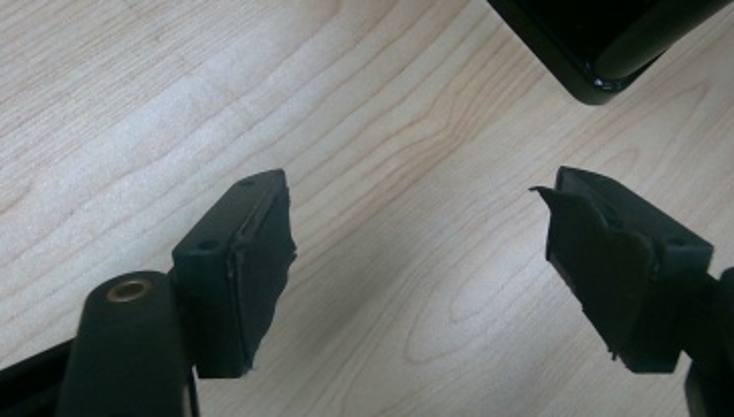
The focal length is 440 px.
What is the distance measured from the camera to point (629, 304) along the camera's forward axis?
70 millimetres

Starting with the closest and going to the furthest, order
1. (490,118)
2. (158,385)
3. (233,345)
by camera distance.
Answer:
(158,385)
(233,345)
(490,118)

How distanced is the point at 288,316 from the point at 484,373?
73mm

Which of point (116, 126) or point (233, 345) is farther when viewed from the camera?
point (116, 126)

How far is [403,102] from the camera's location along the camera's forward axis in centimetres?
17.0

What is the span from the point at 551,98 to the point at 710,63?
0.08m

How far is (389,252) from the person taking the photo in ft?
0.53

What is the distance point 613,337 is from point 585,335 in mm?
98

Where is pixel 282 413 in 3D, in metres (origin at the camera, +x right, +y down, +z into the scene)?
(-0.028, 0.069, 0.149)

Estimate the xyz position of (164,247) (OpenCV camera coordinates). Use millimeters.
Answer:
(-69, 14, 155)

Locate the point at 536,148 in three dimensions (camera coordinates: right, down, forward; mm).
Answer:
(68, -24, 172)

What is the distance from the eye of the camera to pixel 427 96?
0.17m

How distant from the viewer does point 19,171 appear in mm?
156

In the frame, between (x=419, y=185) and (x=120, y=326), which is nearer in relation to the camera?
(x=120, y=326)

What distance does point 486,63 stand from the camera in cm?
17.6

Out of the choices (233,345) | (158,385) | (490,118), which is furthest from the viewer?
(490,118)

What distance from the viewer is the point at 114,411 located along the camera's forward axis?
2.10 inches

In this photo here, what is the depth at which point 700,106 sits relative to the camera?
0.18 metres

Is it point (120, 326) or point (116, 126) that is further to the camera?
point (116, 126)

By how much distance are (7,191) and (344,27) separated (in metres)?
0.13

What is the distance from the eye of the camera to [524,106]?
17.4 centimetres

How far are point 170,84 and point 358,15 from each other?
0.08m

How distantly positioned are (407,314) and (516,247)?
0.05 metres
